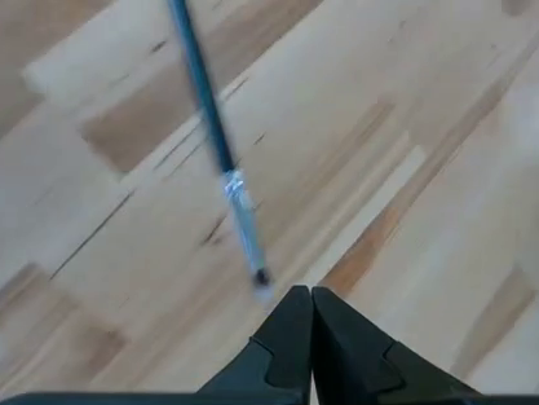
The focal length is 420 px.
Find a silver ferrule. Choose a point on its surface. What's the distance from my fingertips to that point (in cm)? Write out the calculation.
Where the fingertips would meet: at (315, 310), depth ≈ 11.0 cm
Silver ferrule: at (238, 196), depth ≈ 16.5 cm
Forward = object depth - fingertip depth = 16.5 - 11.0 = 5.5 cm
Right of the fingertips ≈ -2.5 cm
Down from the fingertips ≈ -3.5 cm
Total distance = sqrt(forward^2 + right^2 + down^2) = sqrt(5.5^2 + (-2.5)^2 + (-3.5)^2) = 7.0 cm
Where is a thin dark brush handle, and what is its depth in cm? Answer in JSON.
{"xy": [198, 71], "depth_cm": 15.2}
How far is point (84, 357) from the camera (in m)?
0.149
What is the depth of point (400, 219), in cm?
20.3
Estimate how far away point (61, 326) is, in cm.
14.4
